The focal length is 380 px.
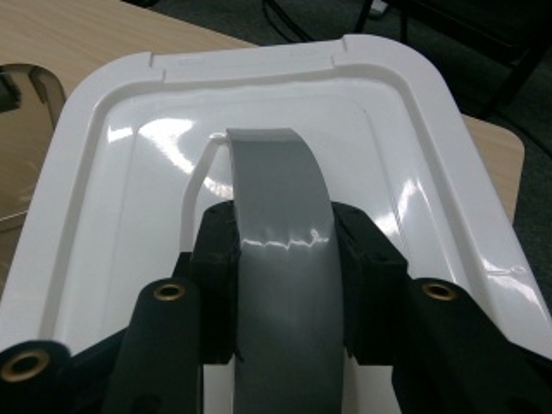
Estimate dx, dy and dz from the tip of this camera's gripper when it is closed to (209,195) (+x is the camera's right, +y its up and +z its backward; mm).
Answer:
(-34, 12, -76)

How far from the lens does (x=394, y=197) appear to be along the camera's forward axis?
0.186 m

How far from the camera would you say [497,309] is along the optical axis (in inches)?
5.26

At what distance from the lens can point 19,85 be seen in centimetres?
23.8

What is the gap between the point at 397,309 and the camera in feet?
0.253

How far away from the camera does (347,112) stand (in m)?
0.211

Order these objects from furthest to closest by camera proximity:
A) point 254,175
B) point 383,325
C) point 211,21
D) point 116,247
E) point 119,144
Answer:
point 211,21
point 119,144
point 116,247
point 254,175
point 383,325

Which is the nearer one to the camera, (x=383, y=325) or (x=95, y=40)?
(x=383, y=325)

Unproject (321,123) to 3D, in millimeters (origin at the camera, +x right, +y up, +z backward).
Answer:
(25, 46, -208)

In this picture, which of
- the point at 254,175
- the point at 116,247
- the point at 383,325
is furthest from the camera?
the point at 116,247

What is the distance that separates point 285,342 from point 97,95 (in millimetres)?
186

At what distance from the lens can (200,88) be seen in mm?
217

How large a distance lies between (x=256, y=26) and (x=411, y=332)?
1.613 m

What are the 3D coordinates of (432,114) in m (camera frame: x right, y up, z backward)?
(0.080, 0.048, -0.199)

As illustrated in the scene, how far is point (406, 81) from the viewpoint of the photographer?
211mm

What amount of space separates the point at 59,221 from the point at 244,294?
127mm

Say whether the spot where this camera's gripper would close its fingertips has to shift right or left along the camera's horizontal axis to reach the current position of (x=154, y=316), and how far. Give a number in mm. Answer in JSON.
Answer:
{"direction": "left", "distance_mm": 21}

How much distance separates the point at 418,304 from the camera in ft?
0.226

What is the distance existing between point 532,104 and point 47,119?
5.052ft

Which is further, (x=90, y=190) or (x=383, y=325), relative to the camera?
(x=90, y=190)

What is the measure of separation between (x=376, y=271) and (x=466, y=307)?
0.053ft

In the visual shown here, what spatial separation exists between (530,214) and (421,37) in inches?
31.30

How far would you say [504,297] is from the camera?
137mm

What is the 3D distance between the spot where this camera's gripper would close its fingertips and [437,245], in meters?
0.093

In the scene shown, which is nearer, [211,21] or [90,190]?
[90,190]

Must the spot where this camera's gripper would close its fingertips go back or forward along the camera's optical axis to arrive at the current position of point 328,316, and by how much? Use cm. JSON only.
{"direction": "back", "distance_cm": 3.0}

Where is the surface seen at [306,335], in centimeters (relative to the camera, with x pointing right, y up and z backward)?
(0.6, -2.8, -8.2)
